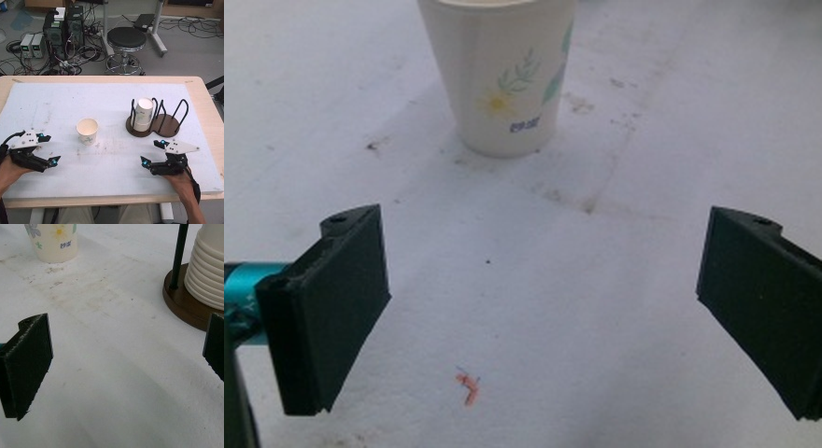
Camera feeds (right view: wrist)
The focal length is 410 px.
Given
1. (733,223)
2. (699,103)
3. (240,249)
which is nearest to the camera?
(733,223)

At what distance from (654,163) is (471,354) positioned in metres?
0.128

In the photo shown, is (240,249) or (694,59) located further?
(694,59)

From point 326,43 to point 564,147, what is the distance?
0.651ft

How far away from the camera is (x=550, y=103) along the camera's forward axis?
0.624 feet

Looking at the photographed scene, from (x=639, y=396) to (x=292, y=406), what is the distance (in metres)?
0.108

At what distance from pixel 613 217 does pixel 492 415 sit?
0.098 meters

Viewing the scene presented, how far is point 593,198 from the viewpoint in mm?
191

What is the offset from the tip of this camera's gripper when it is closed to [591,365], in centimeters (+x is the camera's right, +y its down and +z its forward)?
(1.9, 4.2, 3.1)

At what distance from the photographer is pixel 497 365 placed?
14.5 centimetres

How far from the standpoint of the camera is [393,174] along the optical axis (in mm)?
203

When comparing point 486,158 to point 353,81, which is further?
point 353,81

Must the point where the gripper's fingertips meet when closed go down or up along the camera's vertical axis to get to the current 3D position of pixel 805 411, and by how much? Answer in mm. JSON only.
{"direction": "down", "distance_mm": 26}

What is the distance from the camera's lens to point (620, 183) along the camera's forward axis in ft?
0.645

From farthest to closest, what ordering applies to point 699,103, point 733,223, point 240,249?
point 699,103 → point 240,249 → point 733,223

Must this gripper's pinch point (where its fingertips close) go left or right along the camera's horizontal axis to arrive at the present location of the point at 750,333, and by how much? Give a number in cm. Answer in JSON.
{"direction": "right", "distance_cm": 4.3}

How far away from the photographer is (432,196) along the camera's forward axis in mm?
194

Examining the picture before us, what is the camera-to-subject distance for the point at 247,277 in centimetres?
7.6

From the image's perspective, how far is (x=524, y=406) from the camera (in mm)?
136

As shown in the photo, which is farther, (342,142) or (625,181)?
(342,142)

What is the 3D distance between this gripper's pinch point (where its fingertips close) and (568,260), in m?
0.059

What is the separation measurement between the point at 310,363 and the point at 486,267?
4.04 inches

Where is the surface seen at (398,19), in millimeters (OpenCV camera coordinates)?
(-94, -154, 301)

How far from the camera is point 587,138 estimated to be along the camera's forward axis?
0.708 ft

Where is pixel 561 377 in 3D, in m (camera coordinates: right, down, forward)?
(0.013, 0.054, 0.142)

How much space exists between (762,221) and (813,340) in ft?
0.105

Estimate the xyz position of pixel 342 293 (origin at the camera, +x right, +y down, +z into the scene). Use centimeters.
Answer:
(-3.7, 1.4, 8.1)
